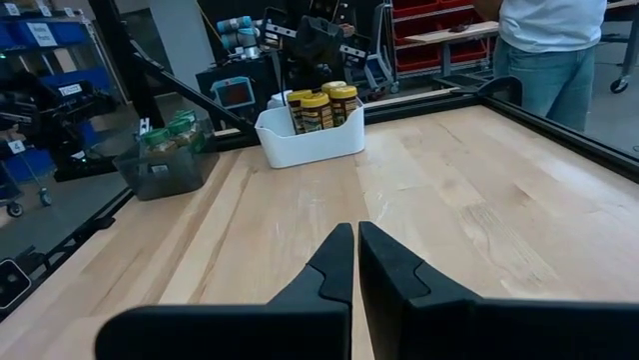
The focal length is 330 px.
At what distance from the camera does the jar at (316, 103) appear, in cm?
54.4cm from the camera.
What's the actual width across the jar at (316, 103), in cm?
It measures about 4.8cm.
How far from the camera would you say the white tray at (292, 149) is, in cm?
It's 57.0cm away.
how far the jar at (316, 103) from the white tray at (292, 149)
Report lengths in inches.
Best guess: 3.5in.
